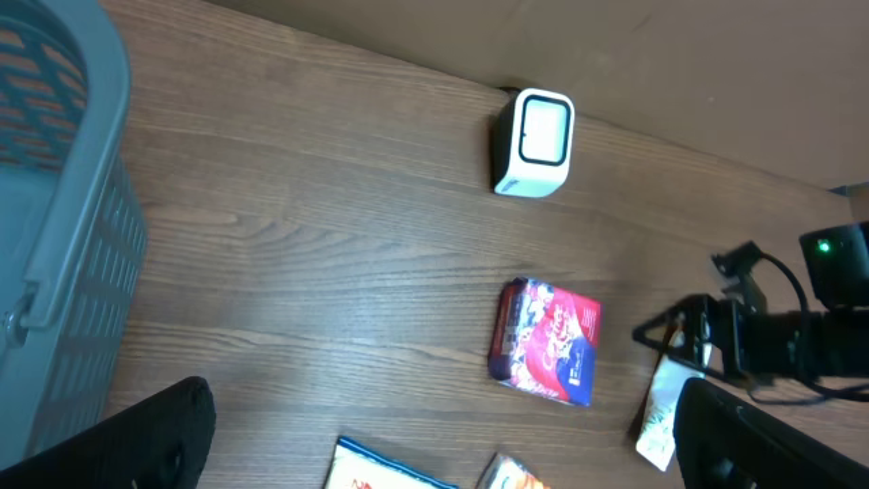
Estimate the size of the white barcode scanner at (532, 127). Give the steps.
True size ≈ 13.6 cm
Endpoints: (526, 195), (536, 89)
Size in pixels = sqrt((536 - 526)^2 + (195 - 89)^2) = 106 px
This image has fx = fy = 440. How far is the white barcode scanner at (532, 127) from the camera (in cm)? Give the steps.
Depth = focal length * true size / size in pixels = 440 * 13.6 / 106 = 56.5 cm
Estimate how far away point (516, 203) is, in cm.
61.9
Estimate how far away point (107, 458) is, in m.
0.066
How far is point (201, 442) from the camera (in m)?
0.091
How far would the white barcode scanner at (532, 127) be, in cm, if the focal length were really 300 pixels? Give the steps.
Depth = focal length * true size / size in pixels = 300 * 13.6 / 106 = 38.5 cm
